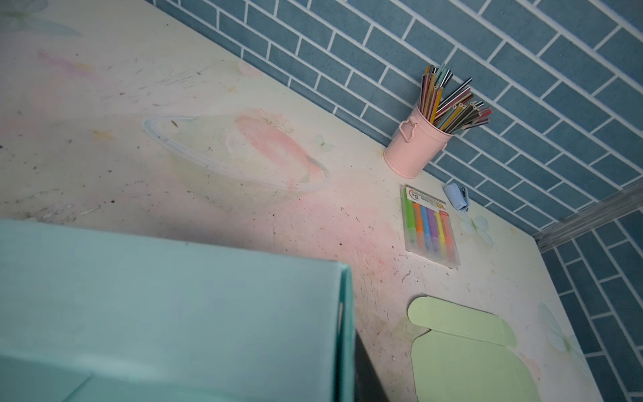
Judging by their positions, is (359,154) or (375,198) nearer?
(375,198)

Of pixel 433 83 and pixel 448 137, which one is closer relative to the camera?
pixel 433 83

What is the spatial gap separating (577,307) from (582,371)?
0.580ft

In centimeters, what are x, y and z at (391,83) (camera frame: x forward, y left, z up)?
(49.3, -14.1, 25.7)

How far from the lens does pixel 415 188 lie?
50.1 cm

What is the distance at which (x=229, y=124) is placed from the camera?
0.381 m

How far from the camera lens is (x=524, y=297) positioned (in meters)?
0.438

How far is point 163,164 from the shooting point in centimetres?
29.1

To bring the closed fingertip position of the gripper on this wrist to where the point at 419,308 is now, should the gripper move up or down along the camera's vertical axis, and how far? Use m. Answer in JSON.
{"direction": "down", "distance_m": 0.077}

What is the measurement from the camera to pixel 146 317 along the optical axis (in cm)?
7.8

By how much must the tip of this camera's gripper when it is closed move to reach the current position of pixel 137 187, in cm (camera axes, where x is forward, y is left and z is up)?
(16.7, 21.7, 7.5)

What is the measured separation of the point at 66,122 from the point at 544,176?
0.859 meters

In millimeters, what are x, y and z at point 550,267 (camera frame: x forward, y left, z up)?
(593, -585, -139)

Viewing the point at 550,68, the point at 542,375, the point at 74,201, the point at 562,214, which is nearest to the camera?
the point at 74,201

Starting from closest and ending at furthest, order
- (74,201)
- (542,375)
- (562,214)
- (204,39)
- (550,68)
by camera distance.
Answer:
(74,201), (542,375), (550,68), (204,39), (562,214)

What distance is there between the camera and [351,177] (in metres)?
0.430

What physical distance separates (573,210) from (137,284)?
833 mm

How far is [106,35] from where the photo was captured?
383mm

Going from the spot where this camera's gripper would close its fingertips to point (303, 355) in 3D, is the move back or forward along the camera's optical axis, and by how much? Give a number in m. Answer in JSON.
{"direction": "back", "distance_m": 0.019}

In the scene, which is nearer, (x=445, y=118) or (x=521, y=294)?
(x=445, y=118)

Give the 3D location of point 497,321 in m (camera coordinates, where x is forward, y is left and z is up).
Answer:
(0.367, -0.276, -0.168)

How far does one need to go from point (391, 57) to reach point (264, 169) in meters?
0.344

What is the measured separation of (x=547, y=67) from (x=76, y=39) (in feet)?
2.578

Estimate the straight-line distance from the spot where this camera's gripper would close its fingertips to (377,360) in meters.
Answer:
0.207

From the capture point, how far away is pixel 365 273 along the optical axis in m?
0.321

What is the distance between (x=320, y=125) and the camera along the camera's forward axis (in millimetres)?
486

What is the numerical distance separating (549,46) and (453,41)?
154 millimetres
